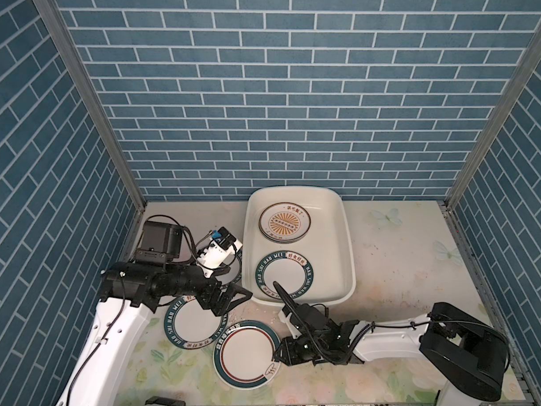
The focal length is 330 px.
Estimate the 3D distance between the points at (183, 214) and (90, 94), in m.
0.479
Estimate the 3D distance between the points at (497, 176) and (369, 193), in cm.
41.1
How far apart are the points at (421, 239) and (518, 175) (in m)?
0.334
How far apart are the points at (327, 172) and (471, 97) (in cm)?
48.2
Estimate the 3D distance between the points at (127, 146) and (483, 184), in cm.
119.0
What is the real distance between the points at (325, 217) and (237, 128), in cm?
43.2
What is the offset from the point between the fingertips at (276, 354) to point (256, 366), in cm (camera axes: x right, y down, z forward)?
-5.4, 2.4, -1.9
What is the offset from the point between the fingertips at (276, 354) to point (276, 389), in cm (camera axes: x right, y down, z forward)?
0.1, 6.9, -4.7
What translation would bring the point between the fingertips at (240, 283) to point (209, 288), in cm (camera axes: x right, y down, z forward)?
-4.4, -0.6, -9.5
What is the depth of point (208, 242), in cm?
59.6
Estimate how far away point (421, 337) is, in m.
0.505
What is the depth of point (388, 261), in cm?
106.7
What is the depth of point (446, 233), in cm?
116.8
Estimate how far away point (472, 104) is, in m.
0.978
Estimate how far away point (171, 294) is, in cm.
57.5
